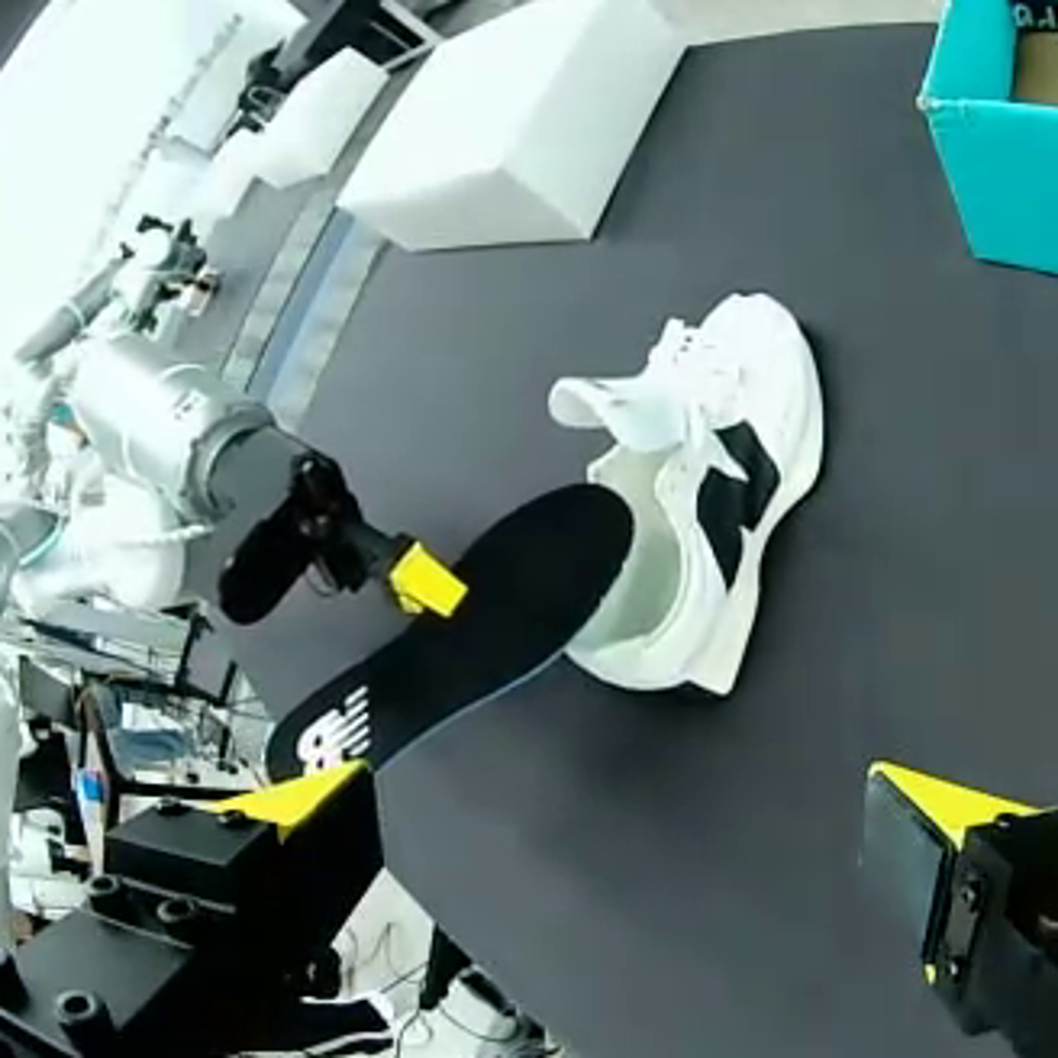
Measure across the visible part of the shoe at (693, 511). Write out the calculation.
Actual span ≈ 24.6 cm
Opposite edges: (679, 325), (708, 688)
Apparent span = sqrt((708 - 679)^2 + (688 - 325)^2) = 364 px
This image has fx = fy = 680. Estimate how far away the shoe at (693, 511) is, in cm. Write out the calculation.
Depth = focal length * actual span / apparent span = 680 * 24.6 / 364 = 46.0 cm
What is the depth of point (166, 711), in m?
1.97
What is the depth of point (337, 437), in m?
0.87
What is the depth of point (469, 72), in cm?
66.8
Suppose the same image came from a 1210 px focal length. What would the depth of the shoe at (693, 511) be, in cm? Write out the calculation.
Depth = focal length * actual span / apparent span = 1210 * 24.6 / 364 = 81.8 cm
